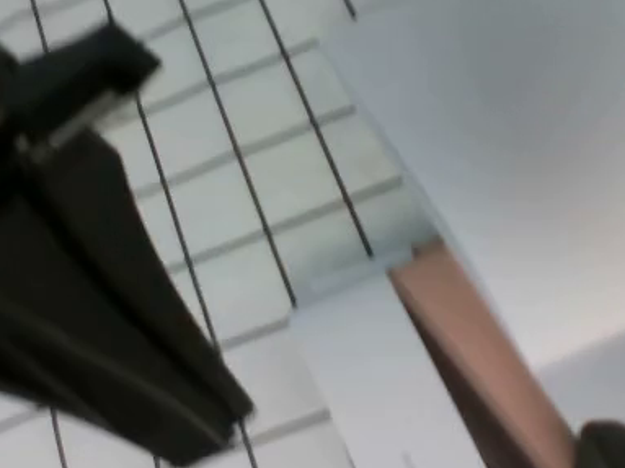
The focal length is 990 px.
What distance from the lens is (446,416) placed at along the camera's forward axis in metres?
0.399

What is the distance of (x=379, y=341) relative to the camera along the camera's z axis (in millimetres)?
418

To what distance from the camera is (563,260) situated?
0.393 metres

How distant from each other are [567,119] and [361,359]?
13.1 cm

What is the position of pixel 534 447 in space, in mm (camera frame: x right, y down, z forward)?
(85, 82, 389)

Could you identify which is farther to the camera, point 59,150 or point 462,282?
point 462,282

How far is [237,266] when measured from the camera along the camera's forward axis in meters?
0.465

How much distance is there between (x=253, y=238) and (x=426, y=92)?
10.6 centimetres

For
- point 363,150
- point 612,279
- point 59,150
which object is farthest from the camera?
point 363,150

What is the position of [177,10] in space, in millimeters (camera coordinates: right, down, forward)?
(-76, -125, 549)

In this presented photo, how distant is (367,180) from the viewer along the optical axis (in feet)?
1.544

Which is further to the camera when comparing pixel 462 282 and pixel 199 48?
pixel 199 48

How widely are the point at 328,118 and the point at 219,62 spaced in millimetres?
74

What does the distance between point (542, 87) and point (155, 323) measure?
277 mm

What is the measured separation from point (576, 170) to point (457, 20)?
0.104 m

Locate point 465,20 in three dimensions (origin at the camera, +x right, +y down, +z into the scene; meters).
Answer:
(0.071, -0.100, 0.467)

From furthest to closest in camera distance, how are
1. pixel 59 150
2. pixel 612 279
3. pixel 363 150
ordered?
pixel 363 150 > pixel 612 279 > pixel 59 150

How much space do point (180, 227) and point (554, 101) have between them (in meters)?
0.183

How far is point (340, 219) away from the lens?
1.525ft

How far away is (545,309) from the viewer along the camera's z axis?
387mm

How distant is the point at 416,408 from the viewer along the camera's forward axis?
0.403m

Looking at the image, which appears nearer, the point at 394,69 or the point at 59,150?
the point at 59,150

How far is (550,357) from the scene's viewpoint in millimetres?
382
